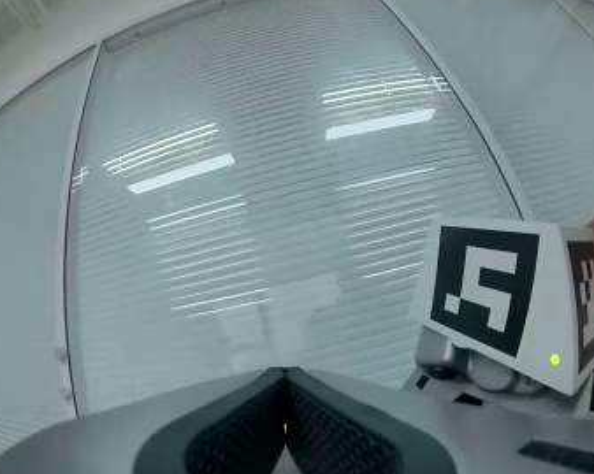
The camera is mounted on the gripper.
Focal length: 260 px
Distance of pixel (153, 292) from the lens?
20.5 in.

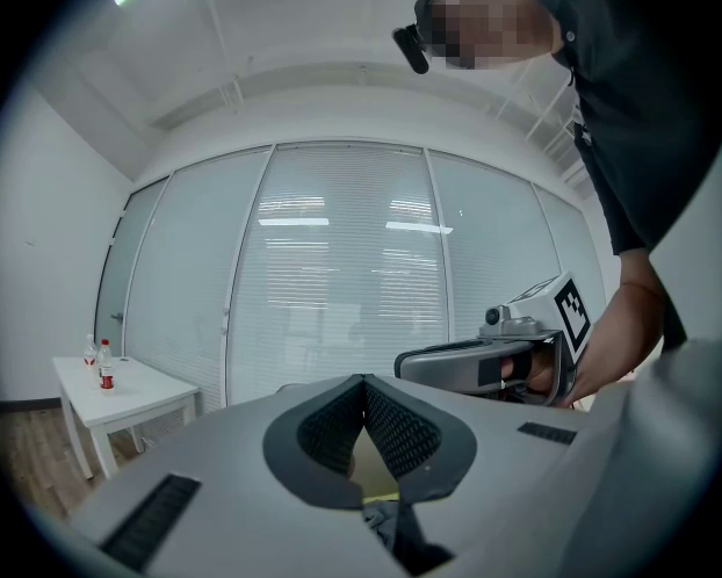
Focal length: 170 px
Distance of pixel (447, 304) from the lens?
32.1 in.

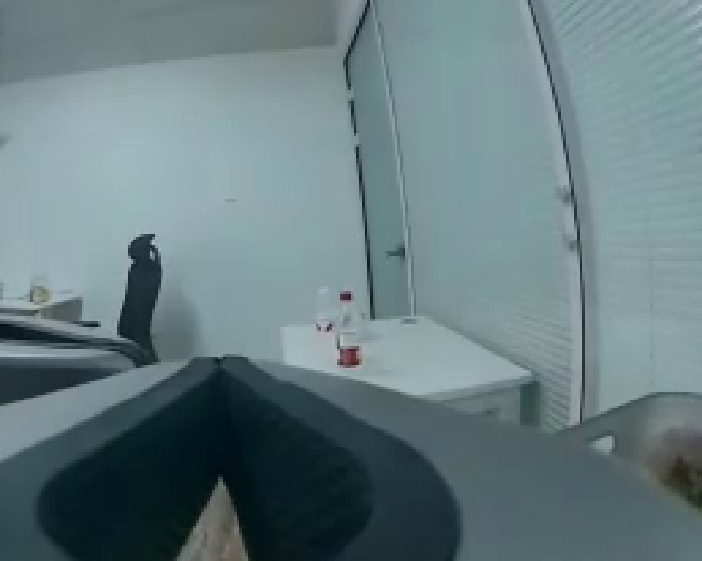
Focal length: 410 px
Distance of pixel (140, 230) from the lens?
102.4 in.

